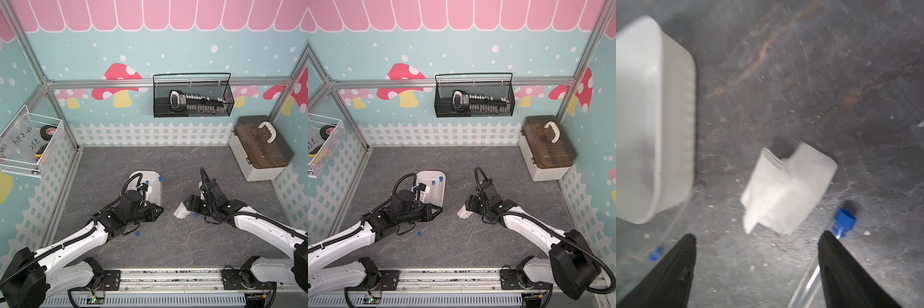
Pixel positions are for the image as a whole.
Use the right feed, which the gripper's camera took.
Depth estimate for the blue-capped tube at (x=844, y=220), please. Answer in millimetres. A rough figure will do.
158 mm
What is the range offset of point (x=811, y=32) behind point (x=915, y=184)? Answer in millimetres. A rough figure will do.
34 mm
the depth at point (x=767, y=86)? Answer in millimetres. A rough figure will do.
204 mm
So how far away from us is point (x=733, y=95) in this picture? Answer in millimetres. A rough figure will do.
225 mm
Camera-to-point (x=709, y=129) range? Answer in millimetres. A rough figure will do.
241 mm
